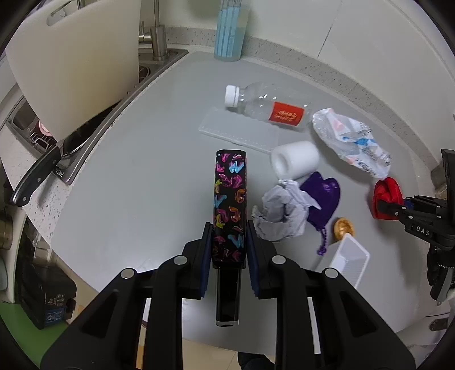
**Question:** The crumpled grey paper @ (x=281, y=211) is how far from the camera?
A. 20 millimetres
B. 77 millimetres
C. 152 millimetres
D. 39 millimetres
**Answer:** C.

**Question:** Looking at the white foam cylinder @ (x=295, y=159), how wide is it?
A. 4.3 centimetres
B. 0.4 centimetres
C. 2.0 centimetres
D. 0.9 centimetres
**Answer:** A.

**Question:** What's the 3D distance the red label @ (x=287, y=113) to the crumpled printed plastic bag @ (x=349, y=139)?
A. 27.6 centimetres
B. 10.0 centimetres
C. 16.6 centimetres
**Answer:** B.

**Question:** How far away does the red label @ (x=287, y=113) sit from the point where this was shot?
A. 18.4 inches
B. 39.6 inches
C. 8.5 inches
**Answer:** C.

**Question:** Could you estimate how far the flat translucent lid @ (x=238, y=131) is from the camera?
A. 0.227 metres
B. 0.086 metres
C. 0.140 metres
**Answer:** A.

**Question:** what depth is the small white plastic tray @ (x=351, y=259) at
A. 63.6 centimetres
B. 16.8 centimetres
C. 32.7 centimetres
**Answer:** B.

